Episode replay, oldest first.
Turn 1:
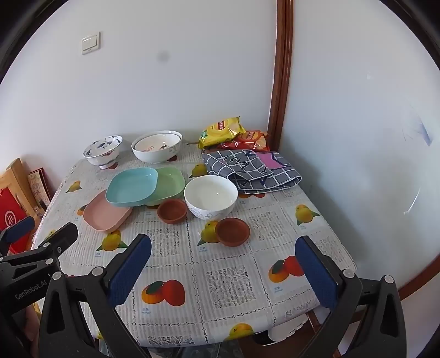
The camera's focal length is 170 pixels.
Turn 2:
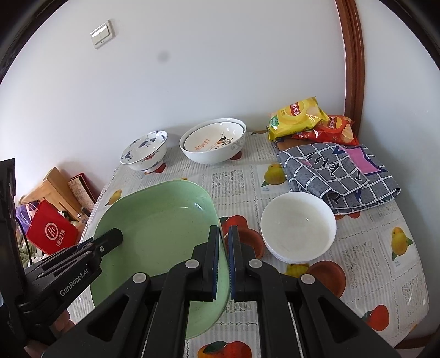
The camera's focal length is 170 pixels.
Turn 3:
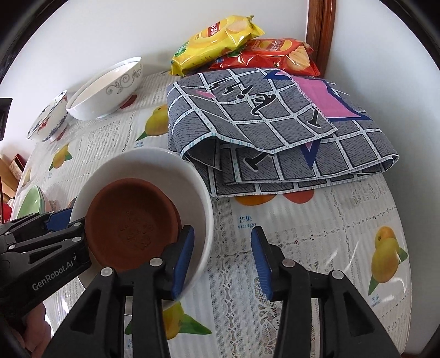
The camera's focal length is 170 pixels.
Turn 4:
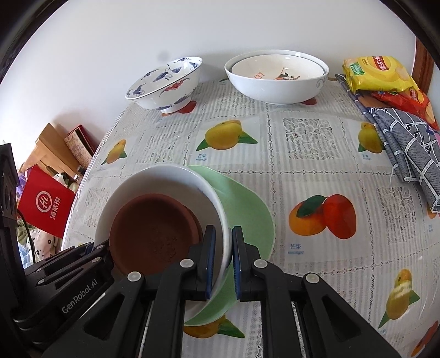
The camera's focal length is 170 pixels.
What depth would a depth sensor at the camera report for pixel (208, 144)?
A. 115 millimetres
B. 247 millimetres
B. 247 millimetres
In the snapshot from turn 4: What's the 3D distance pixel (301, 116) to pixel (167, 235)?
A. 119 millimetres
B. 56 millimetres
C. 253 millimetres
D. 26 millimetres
C. 253 millimetres
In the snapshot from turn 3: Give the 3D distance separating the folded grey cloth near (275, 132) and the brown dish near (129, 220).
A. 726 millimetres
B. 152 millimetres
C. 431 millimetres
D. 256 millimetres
B. 152 millimetres
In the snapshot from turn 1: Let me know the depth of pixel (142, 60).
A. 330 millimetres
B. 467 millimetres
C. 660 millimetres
B. 467 millimetres
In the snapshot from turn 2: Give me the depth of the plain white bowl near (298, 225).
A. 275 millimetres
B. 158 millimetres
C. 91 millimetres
A. 275 millimetres
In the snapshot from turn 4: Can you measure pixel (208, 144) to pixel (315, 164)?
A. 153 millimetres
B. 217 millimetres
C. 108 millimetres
A. 153 millimetres
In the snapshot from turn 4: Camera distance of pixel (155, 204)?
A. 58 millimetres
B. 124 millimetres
B. 124 millimetres
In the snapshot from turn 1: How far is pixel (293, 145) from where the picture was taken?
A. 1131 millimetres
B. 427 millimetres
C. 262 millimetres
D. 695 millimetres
D. 695 millimetres
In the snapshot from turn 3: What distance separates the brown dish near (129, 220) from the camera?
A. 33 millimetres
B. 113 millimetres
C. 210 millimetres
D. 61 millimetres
B. 113 millimetres
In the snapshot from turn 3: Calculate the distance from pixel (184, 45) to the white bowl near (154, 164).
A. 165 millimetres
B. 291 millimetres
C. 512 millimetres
B. 291 millimetres
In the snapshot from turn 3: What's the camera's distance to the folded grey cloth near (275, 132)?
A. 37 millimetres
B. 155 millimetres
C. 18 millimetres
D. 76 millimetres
B. 155 millimetres
